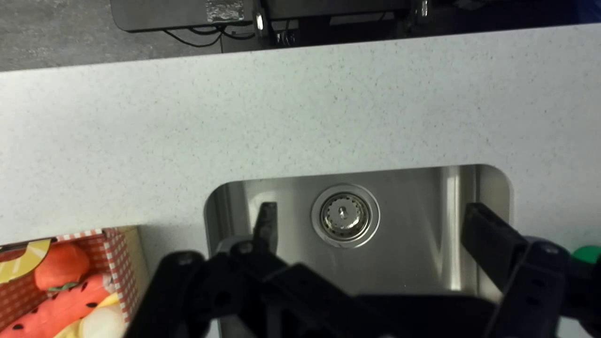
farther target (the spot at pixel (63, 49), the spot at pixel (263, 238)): The spot at pixel (63, 49).
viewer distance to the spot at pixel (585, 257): 41.1 cm.
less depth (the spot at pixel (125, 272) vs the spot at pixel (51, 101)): The spot at pixel (125, 272).
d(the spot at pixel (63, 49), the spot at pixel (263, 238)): 153.2 cm.
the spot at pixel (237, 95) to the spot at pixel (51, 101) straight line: 22.5 cm.
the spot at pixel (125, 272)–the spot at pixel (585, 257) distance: 52.2 cm.
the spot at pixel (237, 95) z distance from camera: 40.6 cm.
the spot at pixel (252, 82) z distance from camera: 40.3 cm.
